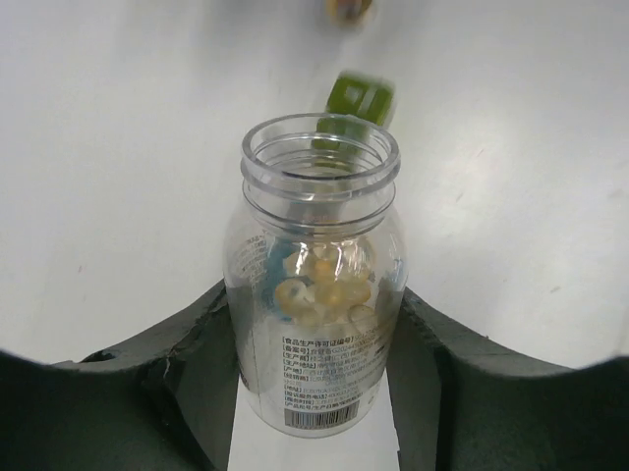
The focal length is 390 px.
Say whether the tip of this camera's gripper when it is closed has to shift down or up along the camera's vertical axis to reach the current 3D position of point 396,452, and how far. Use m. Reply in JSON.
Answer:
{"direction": "down", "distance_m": 0.126}

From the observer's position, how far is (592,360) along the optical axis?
226 millimetres

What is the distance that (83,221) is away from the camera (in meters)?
0.36

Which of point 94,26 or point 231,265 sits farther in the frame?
point 94,26

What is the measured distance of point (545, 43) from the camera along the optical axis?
0.24 meters

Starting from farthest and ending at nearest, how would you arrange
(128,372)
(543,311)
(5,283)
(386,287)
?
(5,283), (543,311), (386,287), (128,372)

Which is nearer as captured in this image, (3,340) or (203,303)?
(203,303)

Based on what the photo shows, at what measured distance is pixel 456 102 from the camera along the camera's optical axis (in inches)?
10.17

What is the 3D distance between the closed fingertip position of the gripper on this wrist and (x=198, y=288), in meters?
0.19

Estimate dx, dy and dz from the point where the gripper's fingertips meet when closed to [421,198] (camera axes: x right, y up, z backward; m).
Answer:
(0.072, 0.046, -0.113)

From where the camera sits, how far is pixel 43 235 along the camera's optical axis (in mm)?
372

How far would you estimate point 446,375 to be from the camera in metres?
0.07

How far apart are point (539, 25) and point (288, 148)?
0.24 m

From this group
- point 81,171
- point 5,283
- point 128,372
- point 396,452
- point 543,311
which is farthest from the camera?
point 5,283

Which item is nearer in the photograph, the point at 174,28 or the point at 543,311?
the point at 543,311

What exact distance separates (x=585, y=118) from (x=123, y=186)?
0.36 m

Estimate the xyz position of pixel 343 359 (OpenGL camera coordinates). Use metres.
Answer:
(0.007, -0.031, -0.098)

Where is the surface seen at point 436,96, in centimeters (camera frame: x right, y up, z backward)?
(8.4, 9.8, -26.3)

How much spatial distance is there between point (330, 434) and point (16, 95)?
1.544 feet

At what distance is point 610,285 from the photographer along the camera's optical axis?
22.5cm

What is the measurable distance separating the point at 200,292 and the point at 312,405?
0.22 meters

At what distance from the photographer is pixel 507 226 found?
0.24 metres

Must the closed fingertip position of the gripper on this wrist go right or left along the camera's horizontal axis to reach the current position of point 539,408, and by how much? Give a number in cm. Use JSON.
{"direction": "right", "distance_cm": 2.8}

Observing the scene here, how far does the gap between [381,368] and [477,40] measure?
240mm

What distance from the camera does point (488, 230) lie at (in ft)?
0.81

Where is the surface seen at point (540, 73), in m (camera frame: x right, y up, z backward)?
(0.144, 0.106, -0.244)

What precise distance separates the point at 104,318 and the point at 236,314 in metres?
0.29
